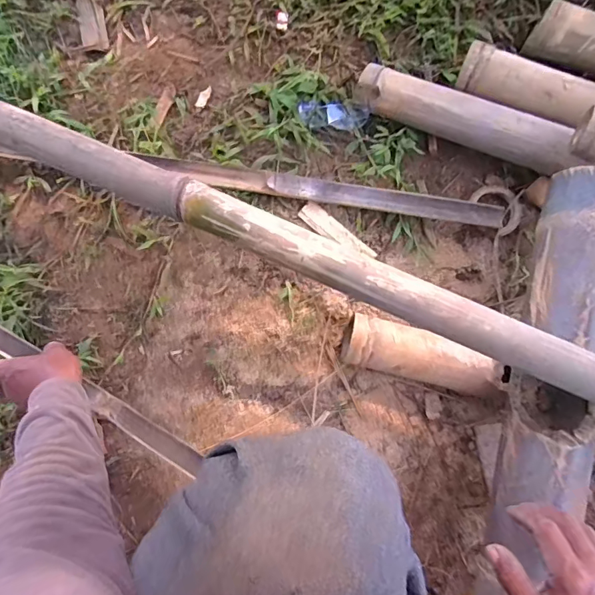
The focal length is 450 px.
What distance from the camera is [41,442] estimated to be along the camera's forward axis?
15.38 inches

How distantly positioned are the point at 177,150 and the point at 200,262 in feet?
0.629

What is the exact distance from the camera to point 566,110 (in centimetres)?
70.7

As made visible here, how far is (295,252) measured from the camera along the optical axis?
1.682 feet

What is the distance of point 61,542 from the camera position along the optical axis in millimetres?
298

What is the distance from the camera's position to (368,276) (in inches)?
19.86

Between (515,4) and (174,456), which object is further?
(515,4)

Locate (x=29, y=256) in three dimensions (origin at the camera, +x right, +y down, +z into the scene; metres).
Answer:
(-0.413, -0.062, 0.674)

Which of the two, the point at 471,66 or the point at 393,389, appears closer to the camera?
the point at 393,389

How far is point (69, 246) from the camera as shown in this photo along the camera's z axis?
0.679 m

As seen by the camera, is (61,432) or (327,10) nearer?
(61,432)

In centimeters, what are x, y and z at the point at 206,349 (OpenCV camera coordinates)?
(-13.5, 7.7, 65.0)

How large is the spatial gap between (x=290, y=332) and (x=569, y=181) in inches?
16.17

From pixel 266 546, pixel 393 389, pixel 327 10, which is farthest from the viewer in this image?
pixel 327 10

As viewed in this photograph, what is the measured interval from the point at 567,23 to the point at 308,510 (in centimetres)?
86.2

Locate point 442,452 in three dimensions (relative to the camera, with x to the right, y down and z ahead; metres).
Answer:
(0.206, 0.222, 0.646)

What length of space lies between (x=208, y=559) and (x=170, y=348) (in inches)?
17.53

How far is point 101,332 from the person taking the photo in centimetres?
64.4

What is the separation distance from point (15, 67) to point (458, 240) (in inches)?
29.99

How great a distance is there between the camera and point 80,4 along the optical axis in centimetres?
77.9

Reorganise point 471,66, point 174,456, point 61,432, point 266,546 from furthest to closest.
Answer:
point 471,66
point 174,456
point 61,432
point 266,546

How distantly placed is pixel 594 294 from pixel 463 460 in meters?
0.279

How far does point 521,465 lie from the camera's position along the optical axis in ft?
1.706
